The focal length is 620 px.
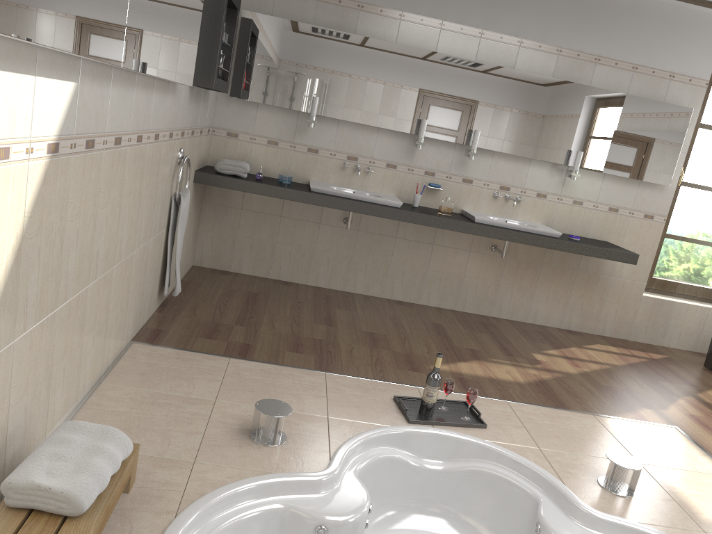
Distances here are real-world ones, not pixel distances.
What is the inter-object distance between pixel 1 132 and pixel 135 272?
1.59 m

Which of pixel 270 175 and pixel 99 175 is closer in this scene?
pixel 99 175

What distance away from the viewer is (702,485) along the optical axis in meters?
2.82

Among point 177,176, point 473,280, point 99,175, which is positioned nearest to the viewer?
point 99,175

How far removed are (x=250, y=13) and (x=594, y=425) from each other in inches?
136

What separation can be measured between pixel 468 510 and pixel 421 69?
3.05 metres

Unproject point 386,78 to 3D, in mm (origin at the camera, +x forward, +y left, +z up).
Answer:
(4470, -219, 1369)

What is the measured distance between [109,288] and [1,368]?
93 cm

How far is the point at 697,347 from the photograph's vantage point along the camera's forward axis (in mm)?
5237

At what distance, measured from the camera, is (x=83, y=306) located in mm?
2289

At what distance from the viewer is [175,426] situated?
7.95 feet

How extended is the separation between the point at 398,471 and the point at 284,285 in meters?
2.28

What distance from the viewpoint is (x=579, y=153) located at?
4.58m

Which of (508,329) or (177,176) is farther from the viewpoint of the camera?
(508,329)

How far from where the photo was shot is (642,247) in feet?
16.4

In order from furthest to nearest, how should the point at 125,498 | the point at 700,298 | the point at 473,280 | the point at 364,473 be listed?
the point at 700,298
the point at 473,280
the point at 364,473
the point at 125,498

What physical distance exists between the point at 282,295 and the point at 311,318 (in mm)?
454

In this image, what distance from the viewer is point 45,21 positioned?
139 cm

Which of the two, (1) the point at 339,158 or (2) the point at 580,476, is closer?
(2) the point at 580,476

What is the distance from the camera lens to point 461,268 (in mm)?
4929

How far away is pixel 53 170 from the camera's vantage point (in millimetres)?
1793

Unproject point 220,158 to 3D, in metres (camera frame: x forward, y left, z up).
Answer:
(4.60, 1.01, 0.81)

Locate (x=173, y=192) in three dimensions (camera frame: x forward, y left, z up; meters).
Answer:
(3.55, 1.05, 0.43)
